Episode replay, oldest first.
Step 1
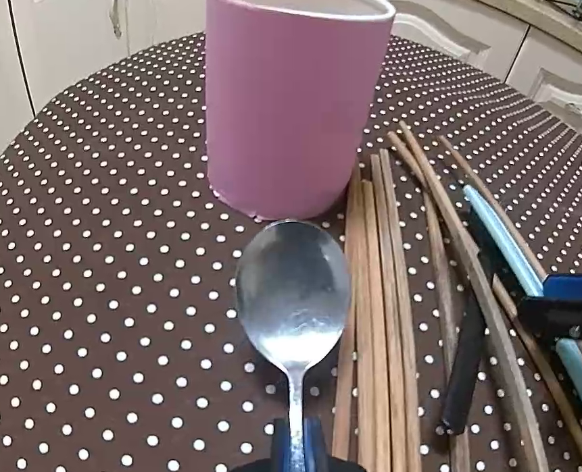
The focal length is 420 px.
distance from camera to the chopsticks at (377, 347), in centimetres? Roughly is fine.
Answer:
That's 17cm.
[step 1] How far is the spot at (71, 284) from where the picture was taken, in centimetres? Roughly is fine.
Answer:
18cm.
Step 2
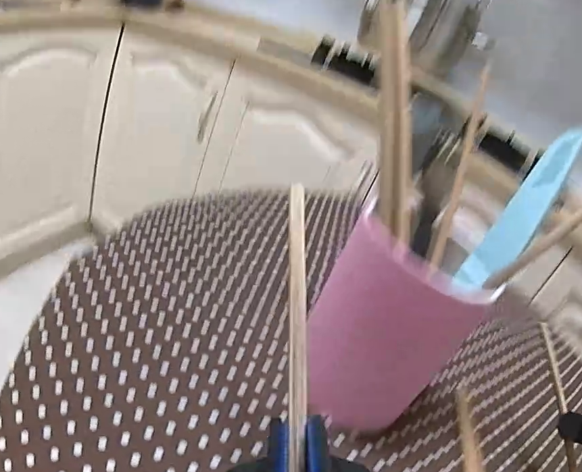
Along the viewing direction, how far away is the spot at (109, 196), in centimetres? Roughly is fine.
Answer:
Roughly 126cm.
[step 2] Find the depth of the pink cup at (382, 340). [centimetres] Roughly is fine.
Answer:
Approximately 19cm.
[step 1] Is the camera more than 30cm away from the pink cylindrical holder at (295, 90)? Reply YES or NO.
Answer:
NO
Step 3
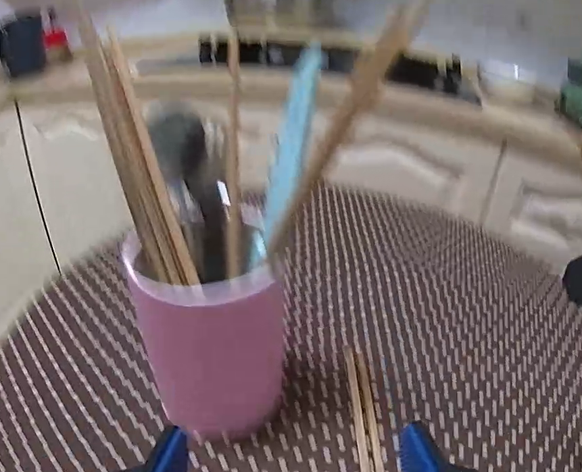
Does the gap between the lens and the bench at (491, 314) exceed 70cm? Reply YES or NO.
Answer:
NO
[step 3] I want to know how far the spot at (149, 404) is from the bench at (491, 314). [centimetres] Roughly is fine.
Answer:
30cm or so.
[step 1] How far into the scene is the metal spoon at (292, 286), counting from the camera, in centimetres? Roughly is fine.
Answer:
Looks like 15cm.
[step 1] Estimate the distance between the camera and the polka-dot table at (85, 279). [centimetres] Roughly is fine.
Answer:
Close to 18cm.
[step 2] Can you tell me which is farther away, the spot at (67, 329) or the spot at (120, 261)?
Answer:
The spot at (120, 261) is the farther one.
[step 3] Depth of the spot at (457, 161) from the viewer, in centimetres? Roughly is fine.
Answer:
Depth: 74cm.
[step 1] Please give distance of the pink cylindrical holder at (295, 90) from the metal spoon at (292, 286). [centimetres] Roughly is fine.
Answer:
It's about 8cm.
